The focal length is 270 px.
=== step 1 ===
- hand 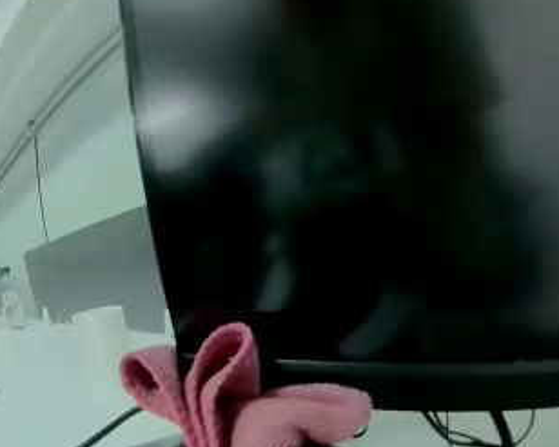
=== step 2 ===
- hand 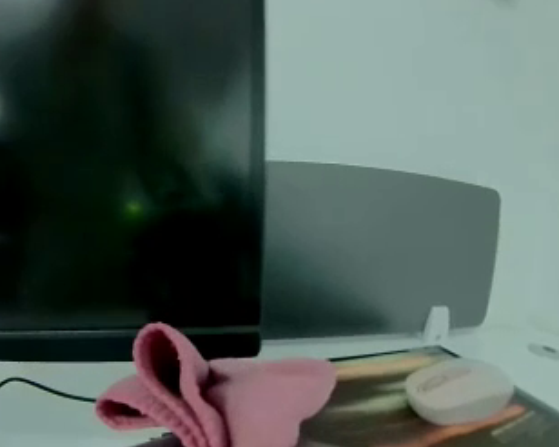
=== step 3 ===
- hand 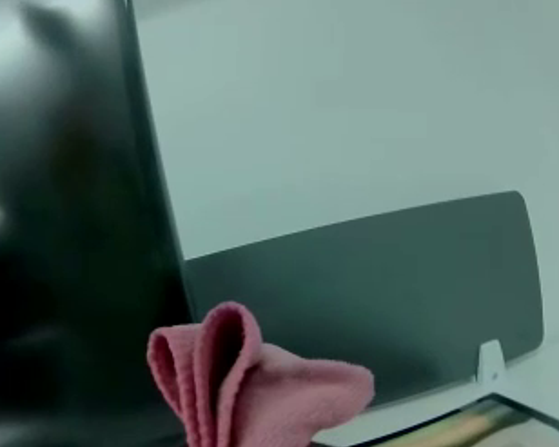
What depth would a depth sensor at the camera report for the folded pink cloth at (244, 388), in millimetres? 81
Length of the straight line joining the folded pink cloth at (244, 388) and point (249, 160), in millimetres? 400
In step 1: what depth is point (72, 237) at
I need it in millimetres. 575
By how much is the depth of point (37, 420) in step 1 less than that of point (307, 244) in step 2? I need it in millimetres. 221
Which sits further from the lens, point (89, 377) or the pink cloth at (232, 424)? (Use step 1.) point (89, 377)
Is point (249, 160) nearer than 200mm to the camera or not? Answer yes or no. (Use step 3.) No
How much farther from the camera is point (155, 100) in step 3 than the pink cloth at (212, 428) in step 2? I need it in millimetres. 407
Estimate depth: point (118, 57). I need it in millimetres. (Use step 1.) 913
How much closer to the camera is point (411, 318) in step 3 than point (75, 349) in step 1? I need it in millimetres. 64
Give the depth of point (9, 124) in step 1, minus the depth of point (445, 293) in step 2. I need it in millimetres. 667
